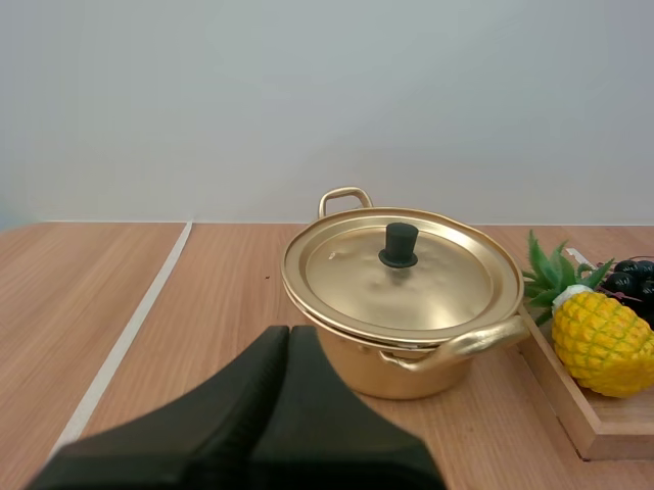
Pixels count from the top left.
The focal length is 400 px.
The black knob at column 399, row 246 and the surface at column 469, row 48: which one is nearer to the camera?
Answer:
The black knob at column 399, row 246
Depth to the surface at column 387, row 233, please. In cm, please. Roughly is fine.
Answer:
28 centimeters
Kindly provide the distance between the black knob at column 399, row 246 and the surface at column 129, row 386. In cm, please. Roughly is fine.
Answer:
21 centimeters
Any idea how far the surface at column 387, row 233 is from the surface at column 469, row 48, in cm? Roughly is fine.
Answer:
25 centimeters
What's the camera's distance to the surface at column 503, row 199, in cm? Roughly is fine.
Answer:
49 centimeters
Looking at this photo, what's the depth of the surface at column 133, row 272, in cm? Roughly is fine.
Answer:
40 centimeters
